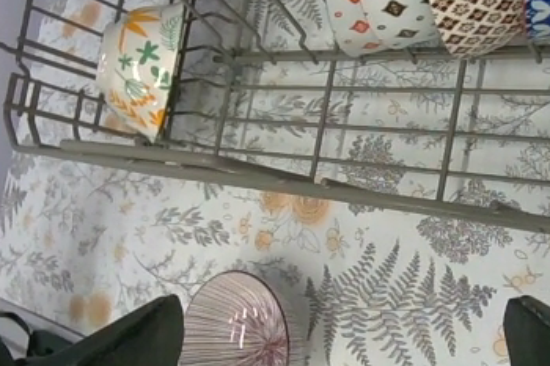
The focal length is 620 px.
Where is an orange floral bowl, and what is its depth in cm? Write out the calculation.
Position in the image: (140, 46)
Opposite edges: (128, 126), (146, 8)
Span in pixels = √((146 - 128)² + (126 - 8)²) = 119 px
Actual span ≈ 9.5 cm
Depth = focal length × actual span / span in pixels = 620 × 9.5 / 119 = 49.5 cm
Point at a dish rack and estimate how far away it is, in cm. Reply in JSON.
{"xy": [549, 137], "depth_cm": 36.9}
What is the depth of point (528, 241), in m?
0.398
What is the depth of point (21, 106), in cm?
50.1
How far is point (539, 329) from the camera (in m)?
0.122
